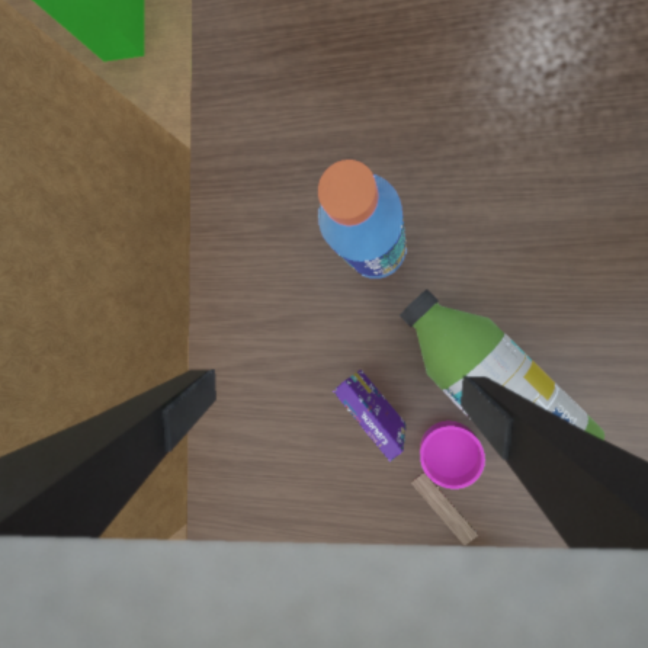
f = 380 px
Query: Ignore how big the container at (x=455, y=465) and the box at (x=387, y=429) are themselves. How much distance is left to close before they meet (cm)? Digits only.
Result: 1.7
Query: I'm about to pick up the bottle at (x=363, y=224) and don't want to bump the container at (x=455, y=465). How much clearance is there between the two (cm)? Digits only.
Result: 13.4
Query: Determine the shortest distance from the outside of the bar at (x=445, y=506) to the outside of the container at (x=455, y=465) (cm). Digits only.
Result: 0.4
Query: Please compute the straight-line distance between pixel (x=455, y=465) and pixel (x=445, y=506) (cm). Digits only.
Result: 3.6
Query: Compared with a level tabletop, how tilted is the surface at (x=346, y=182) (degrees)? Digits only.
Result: 0
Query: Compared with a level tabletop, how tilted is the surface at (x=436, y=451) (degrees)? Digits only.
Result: 0
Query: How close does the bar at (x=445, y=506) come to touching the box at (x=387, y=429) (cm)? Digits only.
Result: 4.0
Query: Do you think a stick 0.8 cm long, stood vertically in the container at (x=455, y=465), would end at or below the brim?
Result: yes
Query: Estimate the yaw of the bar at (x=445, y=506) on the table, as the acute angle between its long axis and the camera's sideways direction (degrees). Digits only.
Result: 48
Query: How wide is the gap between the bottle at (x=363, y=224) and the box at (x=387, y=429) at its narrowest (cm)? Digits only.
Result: 8.1
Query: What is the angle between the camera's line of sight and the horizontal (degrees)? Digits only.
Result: 76
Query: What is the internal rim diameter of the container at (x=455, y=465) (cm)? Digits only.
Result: 4.5
